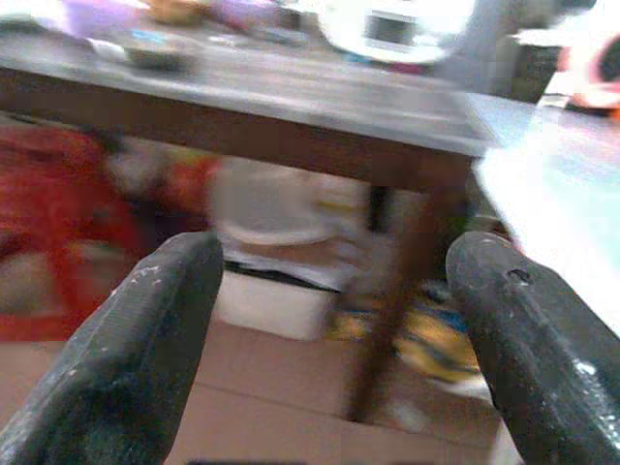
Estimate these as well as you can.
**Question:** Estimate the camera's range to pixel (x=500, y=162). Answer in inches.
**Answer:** 19.6

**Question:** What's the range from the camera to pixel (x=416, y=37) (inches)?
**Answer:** 32.1

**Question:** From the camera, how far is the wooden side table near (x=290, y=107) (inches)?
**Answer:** 19.8

